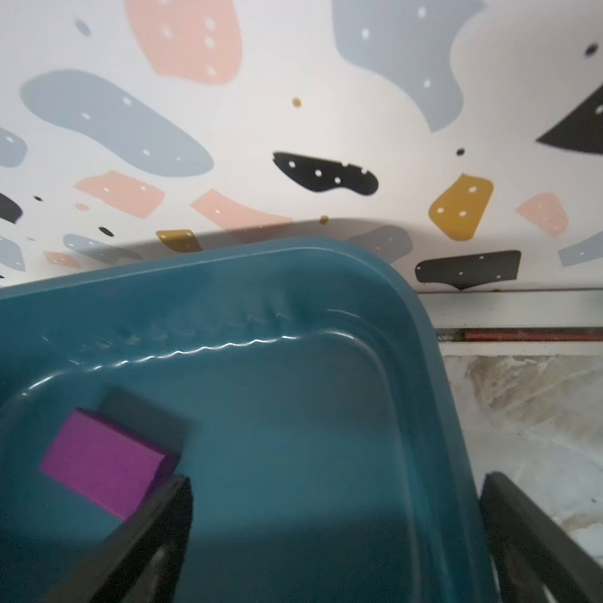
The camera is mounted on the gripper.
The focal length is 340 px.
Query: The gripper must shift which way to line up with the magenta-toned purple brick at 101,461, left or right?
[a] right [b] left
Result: [b] left
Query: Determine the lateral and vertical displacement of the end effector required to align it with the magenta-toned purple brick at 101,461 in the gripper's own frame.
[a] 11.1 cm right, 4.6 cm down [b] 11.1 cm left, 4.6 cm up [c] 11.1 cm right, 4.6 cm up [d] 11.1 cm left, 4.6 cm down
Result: [d] 11.1 cm left, 4.6 cm down
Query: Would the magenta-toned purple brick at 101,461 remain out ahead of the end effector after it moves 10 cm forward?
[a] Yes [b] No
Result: [b] No
